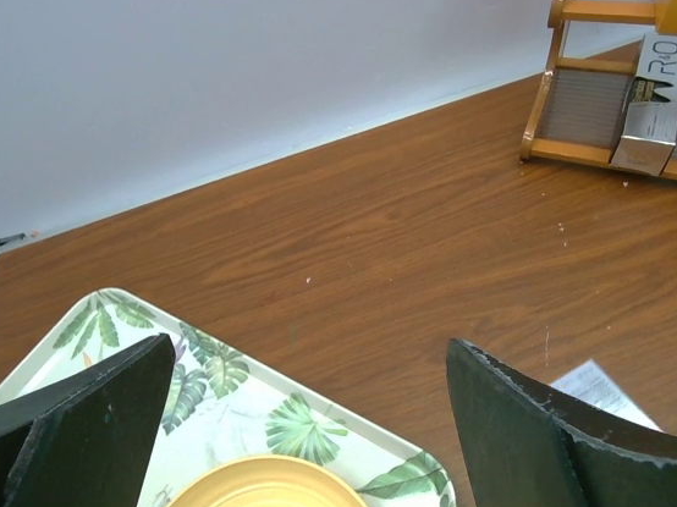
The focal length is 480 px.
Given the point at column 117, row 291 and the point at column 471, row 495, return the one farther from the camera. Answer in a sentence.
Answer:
Seen from the camera, of the point at column 117, row 291 and the point at column 471, row 495 the further one is the point at column 117, row 291.
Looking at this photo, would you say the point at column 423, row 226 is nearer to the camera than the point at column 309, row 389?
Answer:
No
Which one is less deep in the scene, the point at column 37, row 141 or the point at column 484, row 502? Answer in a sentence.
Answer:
Measured from the camera, the closer of the point at column 37, row 141 and the point at column 484, row 502 is the point at column 484, row 502.
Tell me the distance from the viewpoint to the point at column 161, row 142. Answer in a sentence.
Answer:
Along the camera's viewing axis, the point at column 161, row 142 is 61.9cm out.
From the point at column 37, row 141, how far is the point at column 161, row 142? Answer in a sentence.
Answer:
The vector from the point at column 37, row 141 to the point at column 161, row 142 has a length of 14.3cm.
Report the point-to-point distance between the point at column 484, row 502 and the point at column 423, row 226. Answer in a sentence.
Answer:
Measured in 3D, the distance from the point at column 484, row 502 to the point at column 423, row 226 is 43.2cm.
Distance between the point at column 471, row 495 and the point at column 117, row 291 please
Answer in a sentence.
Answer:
From the point at column 471, row 495 to the point at column 117, row 291 it is 40.8cm.
